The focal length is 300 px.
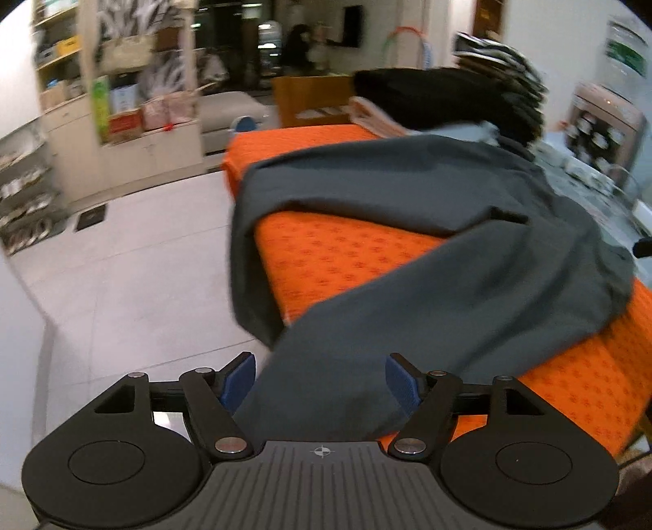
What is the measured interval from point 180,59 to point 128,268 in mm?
1639

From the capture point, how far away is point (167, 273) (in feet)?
4.53

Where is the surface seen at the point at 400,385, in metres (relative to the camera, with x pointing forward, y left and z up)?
(0.110, -0.030, -0.039)

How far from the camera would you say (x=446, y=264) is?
10.60 inches

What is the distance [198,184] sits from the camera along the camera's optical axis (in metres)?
2.01

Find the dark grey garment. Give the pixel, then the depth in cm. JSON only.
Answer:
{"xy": [407, 228], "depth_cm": 35.6}

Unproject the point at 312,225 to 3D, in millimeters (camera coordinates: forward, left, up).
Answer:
(353, 11, 69)

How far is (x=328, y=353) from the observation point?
226mm

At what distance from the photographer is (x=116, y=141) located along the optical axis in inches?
64.72

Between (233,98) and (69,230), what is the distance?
188.5cm

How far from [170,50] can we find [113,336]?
2.04 metres

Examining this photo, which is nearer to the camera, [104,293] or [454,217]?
[454,217]

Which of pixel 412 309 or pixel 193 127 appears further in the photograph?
pixel 193 127

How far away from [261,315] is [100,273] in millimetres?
1384

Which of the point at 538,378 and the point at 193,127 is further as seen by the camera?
the point at 193,127

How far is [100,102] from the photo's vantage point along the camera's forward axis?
1.44m

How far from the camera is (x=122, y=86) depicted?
1.50 metres

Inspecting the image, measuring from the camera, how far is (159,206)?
1.81 metres

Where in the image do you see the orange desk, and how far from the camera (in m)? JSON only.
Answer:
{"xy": [326, 261], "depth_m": 0.311}
